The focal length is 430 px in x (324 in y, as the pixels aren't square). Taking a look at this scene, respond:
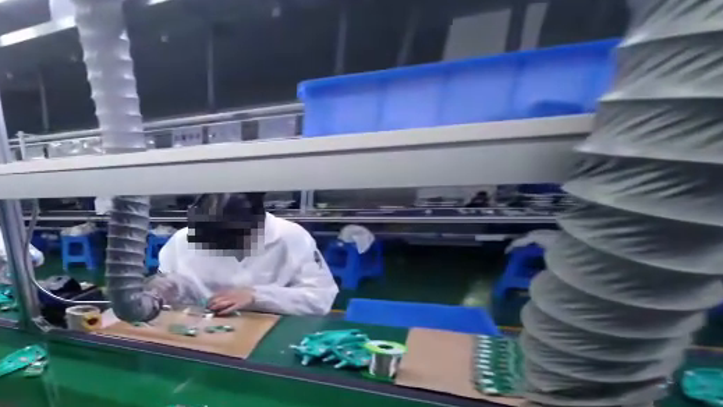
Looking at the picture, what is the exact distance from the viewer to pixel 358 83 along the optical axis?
1.667 ft

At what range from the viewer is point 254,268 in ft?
4.093

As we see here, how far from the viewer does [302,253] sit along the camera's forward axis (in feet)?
4.244

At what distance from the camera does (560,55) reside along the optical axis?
1.725 feet

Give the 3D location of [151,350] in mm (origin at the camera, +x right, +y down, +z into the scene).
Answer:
(-377, 385, 796)

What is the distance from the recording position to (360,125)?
0.520 m

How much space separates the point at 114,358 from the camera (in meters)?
0.811

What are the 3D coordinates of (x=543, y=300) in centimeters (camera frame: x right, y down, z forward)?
(11.9, 9.5, 39.1)

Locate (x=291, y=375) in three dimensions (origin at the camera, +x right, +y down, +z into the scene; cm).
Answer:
(-8.8, 40.1, 78.0)

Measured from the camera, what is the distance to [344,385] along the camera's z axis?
762 millimetres

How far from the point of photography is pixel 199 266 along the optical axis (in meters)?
1.234

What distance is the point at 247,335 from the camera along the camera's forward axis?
0.953 metres
